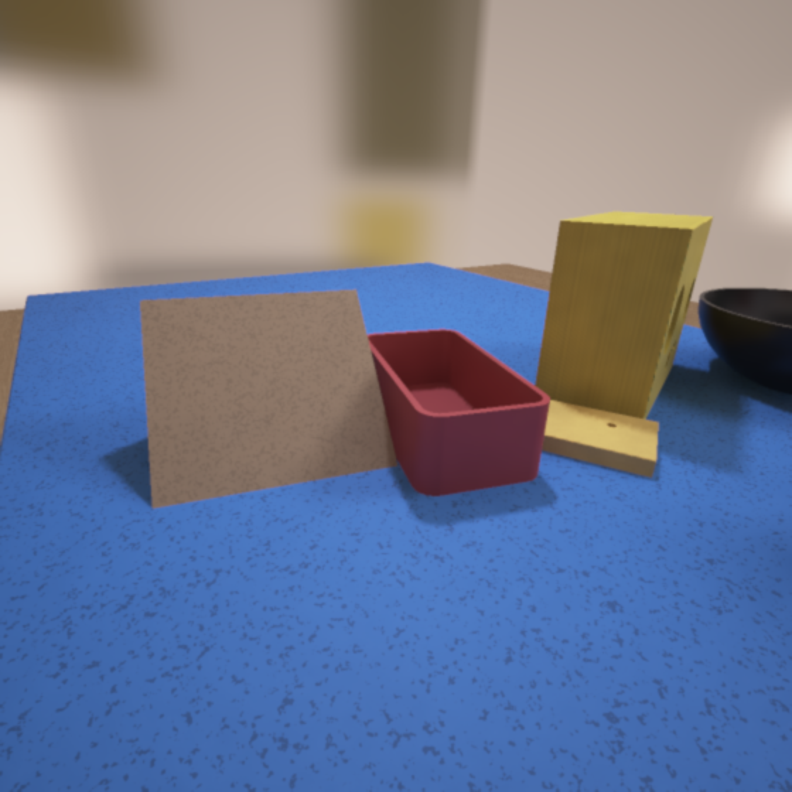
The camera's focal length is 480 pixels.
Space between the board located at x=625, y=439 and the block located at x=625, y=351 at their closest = 7 millimeters
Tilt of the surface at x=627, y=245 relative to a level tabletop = 90°
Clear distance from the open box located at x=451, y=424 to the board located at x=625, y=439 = 5 millimeters
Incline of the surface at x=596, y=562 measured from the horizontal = 0°
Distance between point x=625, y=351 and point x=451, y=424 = 152 millimeters
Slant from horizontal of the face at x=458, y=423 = 89°
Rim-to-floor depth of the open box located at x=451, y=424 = 43 millimeters
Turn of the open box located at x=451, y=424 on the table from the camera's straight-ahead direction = 17°
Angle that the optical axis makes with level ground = 24°
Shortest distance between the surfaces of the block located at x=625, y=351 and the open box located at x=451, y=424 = 48 millimeters
